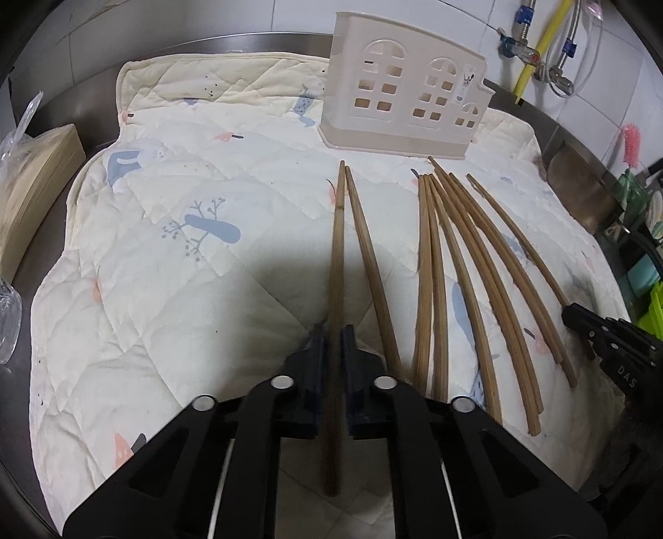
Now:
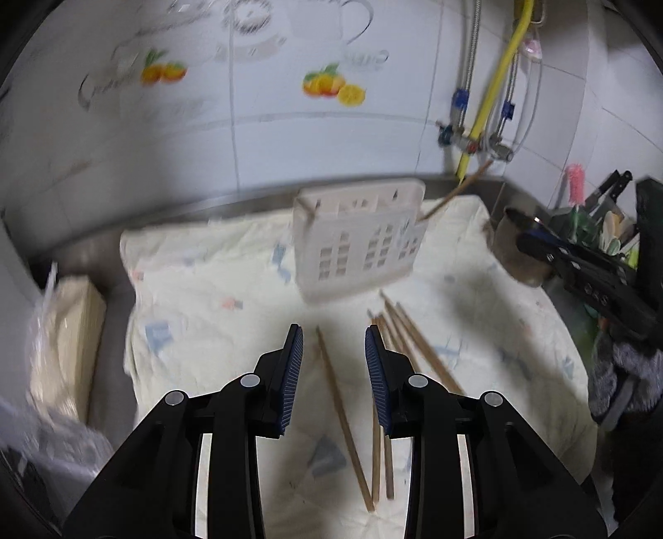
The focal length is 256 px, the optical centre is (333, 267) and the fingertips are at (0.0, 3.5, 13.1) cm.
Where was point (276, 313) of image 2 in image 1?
[285, 150]
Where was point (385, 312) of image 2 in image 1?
[435, 176]
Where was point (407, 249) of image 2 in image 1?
[466, 117]
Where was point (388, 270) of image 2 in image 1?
[439, 138]
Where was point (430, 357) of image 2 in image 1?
[496, 243]
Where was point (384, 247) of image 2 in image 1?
[442, 95]
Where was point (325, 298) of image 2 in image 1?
[356, 144]
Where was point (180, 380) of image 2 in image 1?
[125, 209]
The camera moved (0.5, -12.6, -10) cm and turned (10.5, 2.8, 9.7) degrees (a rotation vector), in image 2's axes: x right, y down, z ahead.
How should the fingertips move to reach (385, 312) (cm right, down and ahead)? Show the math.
In image 1: (435, 176)
Lens distortion: too large to triangulate
Depth ~ 35.3 cm
Right of the camera ~ 7.3 cm
Down from the camera ~ 6.4 cm
Offset = (right, down, depth) - fingertips = (7.3, 6.4, 35.3) - (0.0, 3.5, 13.1) = (7.3, 2.9, 22.2) cm
Is that point where the fingertips would close? no
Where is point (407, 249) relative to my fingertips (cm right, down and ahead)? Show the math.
In image 1: (466, 117)
Lens distortion: too large to triangulate
Depth ~ 36.4 cm
Right of the camera ~ 10.8 cm
Down from the camera ~ -2.7 cm
Offset = (right, down, depth) - fingertips = (10.8, -2.7, 36.4) - (0.0, 3.5, 13.1) = (10.8, -6.2, 23.3) cm
Is that point where the fingertips would close? no
